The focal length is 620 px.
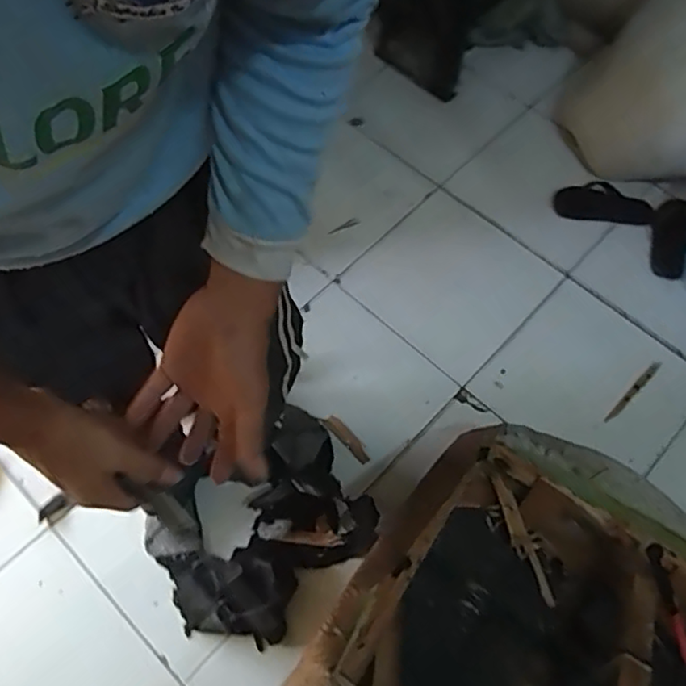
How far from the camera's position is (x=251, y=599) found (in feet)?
3.56

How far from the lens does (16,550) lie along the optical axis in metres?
1.18

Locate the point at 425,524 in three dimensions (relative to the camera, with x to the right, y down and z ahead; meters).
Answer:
(0.119, 0.261, 0.895)

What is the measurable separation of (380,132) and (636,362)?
2.809ft

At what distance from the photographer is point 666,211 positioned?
5.024ft

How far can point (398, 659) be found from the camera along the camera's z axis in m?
0.88

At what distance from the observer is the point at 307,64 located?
397mm

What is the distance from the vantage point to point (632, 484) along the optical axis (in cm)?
115.6

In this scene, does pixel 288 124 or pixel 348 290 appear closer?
pixel 288 124

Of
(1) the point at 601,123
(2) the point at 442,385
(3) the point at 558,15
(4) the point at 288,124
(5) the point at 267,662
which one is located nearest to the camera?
(4) the point at 288,124

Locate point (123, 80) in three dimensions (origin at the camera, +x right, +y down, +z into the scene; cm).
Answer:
(-9.5, -11.4, 27.1)

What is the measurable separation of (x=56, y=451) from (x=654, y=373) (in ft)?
4.09

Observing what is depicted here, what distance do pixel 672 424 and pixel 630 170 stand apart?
58.6cm

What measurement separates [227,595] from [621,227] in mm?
1184

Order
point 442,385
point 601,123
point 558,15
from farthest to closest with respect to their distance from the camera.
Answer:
point 558,15 > point 601,123 > point 442,385

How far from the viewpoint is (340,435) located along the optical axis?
50.57 inches

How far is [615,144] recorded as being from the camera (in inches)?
58.25

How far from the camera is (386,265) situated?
147.2 cm

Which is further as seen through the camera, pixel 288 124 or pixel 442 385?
pixel 442 385

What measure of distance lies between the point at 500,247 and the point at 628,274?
29.6 centimetres

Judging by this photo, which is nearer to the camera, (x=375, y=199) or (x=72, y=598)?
(x=72, y=598)

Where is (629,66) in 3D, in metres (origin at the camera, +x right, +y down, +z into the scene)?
(0.686, -0.663, 1.496)

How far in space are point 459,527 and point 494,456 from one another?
0.14m
